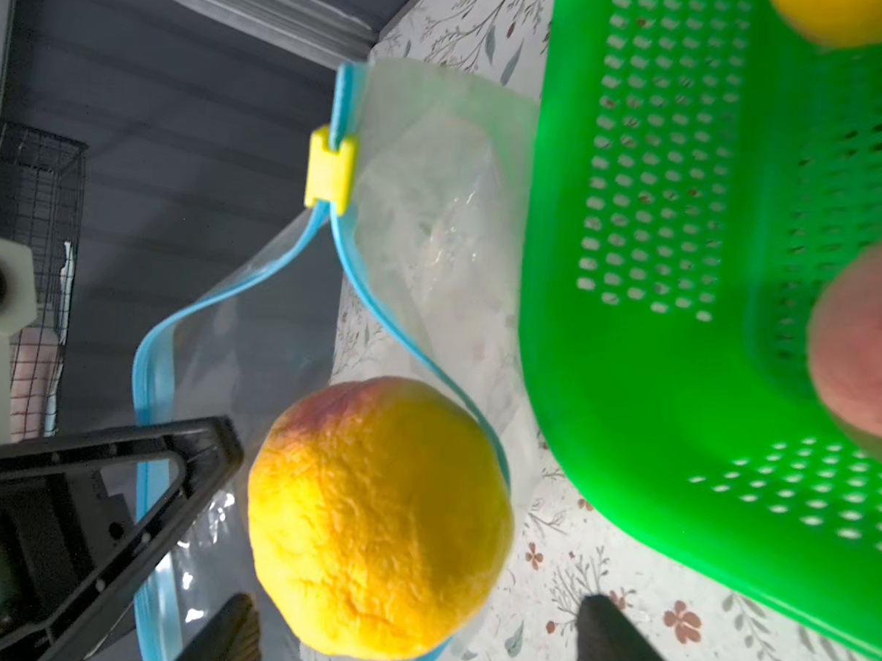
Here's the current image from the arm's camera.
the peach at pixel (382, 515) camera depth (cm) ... 12
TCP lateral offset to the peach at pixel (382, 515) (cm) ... left: 1
